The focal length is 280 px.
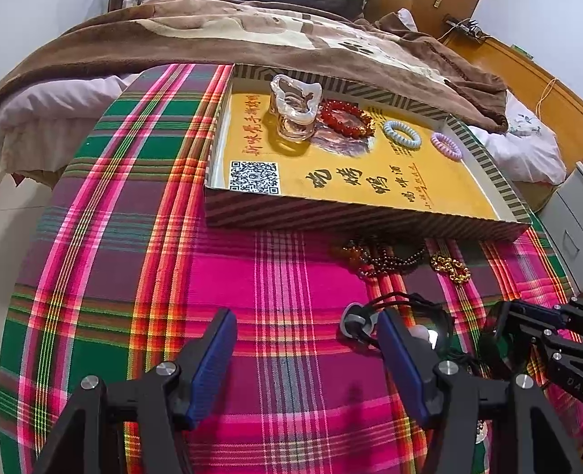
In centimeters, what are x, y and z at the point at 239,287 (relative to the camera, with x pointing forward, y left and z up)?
(15.8, 3.0, -2.9)

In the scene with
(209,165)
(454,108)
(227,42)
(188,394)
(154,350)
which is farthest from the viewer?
(454,108)

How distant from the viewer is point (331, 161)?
0.245m

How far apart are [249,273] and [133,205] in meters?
0.100

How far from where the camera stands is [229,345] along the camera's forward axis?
0.358 feet

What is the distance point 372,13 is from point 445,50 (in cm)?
109.1

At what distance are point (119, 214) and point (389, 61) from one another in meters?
1.041

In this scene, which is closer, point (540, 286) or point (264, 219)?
point (264, 219)

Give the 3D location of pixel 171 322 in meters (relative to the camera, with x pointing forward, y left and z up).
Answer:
(0.136, 0.065, -0.046)

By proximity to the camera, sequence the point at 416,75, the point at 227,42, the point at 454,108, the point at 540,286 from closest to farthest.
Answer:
the point at 540,286 < the point at 227,42 < the point at 454,108 < the point at 416,75

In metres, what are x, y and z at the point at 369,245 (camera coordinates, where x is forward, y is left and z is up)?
(0.196, -0.057, -0.006)

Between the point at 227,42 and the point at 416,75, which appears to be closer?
the point at 227,42

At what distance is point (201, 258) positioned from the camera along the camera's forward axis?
0.163 metres

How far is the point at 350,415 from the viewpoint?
0.123 m

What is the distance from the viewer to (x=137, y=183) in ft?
0.620

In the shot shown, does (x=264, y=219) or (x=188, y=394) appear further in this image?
(x=264, y=219)

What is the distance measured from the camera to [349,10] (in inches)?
66.65

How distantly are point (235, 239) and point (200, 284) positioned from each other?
38 millimetres

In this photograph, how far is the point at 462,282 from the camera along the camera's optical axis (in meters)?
0.193

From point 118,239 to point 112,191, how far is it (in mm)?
49

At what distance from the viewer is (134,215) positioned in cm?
17.2

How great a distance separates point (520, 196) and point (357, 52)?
75.0 centimetres

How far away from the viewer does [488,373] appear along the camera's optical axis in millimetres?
148
